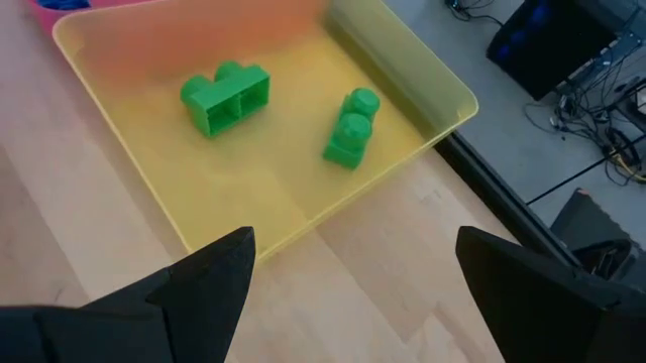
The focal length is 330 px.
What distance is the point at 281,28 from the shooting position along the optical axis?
0.305 m

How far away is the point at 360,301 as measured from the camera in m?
0.232

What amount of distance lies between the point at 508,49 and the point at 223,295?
2.344 metres

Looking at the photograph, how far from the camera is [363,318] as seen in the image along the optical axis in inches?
8.94

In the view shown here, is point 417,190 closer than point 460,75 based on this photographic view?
Yes

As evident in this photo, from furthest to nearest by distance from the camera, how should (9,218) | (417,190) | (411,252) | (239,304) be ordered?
(417,190) > (411,252) > (9,218) > (239,304)

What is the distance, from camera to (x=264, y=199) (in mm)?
246

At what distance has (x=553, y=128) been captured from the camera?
1.927 metres

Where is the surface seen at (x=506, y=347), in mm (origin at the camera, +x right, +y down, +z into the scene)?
(46, 42, 82)

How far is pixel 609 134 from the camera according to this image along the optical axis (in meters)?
2.006

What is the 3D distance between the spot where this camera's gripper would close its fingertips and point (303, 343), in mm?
132

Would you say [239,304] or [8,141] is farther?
[8,141]

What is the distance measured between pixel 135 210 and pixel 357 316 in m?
0.166

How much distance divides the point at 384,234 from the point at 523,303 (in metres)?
0.188

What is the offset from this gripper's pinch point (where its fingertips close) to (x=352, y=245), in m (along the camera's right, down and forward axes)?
(0.011, 0.029, 0.141)

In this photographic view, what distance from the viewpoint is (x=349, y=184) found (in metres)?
0.274

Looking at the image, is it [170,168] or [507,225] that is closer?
[170,168]

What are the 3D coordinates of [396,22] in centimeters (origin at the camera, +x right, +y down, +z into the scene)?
(6.5, -14.5, 29.4)

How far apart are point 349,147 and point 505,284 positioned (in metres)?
0.189

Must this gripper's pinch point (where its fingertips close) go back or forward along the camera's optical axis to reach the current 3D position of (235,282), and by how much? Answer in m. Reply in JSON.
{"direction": "back", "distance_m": 0.021}

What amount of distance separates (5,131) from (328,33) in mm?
282

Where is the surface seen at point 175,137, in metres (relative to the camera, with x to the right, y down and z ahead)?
(-0.113, -0.035, 0.247)

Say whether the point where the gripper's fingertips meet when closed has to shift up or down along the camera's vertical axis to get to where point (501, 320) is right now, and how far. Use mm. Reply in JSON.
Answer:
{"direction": "down", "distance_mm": 17}

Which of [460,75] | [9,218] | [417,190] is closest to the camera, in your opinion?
[9,218]

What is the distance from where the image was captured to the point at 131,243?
0.205 meters

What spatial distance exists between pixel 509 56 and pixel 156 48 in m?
2.240

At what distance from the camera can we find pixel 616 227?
1661mm
